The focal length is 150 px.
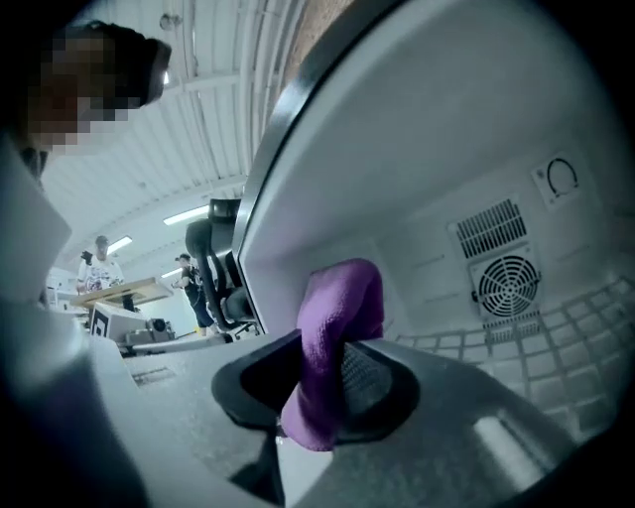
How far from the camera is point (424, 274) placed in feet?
0.648

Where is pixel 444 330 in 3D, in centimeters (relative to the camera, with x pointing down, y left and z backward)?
(11.6, -19.4, -17.9)

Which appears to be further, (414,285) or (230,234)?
(230,234)

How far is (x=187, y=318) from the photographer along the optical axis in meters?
2.517

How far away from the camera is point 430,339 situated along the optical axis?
0.632 feet

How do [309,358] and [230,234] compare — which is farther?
[230,234]

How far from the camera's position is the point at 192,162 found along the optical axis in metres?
1.778

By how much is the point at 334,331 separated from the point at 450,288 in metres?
0.192

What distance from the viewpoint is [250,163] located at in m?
2.442

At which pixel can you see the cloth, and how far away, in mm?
(335, 333), 89 mm

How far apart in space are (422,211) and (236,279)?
74.1 cm

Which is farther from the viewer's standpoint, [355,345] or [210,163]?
[210,163]

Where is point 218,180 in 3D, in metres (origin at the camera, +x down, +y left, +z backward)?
(-1.492, 1.975, -2.404)

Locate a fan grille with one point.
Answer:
(506, 284)

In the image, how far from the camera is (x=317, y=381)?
0.078 m

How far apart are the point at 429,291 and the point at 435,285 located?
1.4cm

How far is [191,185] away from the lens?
7.068 feet

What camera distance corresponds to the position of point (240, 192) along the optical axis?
10.142 feet

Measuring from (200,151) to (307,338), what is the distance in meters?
3.001
